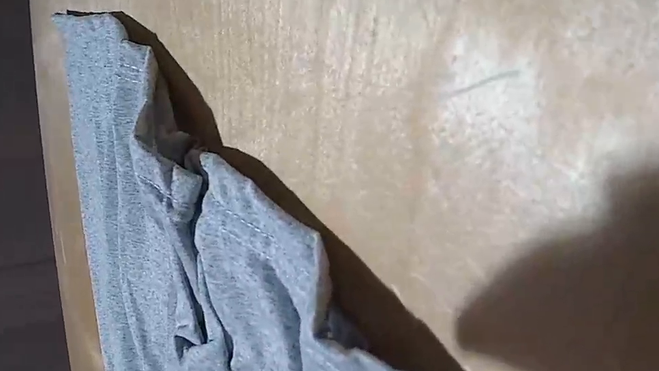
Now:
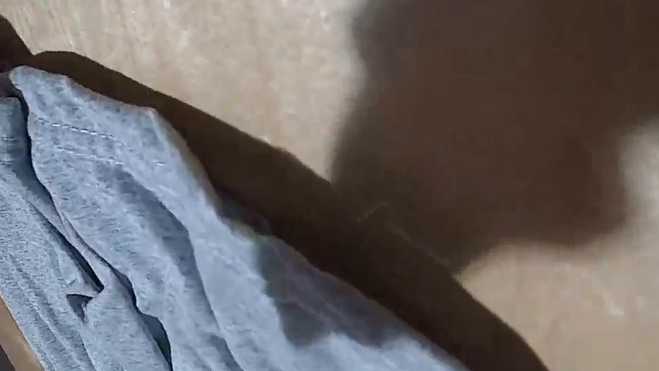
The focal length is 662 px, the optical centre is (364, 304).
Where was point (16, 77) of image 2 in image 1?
[206, 161]
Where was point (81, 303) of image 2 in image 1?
[184, 346]
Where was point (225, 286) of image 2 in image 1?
out of view
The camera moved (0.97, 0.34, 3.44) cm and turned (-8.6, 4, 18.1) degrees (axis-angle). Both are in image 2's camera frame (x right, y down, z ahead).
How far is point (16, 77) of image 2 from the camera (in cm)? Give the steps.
Same point in image 1: (206, 161)
Lens distortion: too large to triangulate
Depth ≈ 17.1 cm
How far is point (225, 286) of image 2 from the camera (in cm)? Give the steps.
Same point in image 1: out of view, so can't triangulate
Depth ≈ 15.2 cm
